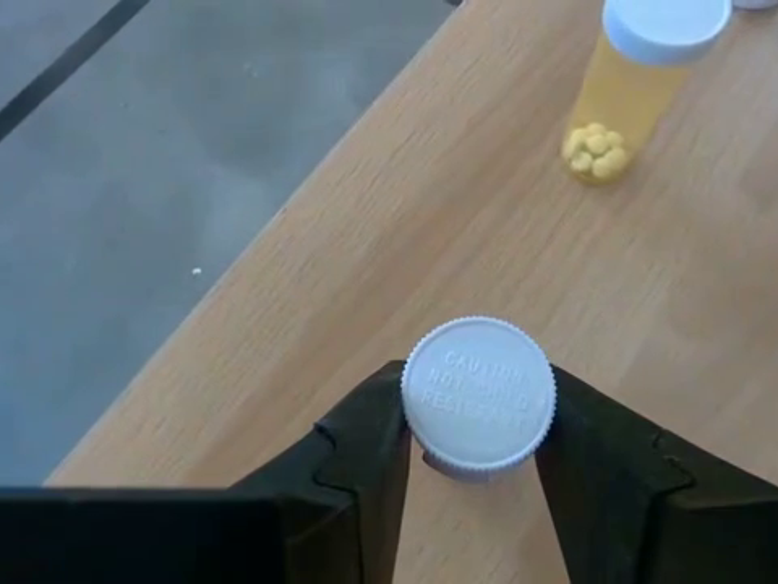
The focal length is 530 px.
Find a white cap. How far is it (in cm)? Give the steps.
Pixel: (480, 390)
Edge pixels: (445, 323), (513, 465)
Apparent span = sqrt((513 - 445)^2 + (465 - 323)^2) = 157 px
Actual span ≈ 2.6 cm
Depth = focal length * actual span / apparent span = 530 * 2.6 / 157 = 8.8 cm
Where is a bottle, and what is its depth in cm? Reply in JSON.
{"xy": [660, 33], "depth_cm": 11.3}
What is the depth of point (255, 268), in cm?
16.2
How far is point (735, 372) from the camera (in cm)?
14.7
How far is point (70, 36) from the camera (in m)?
1.268
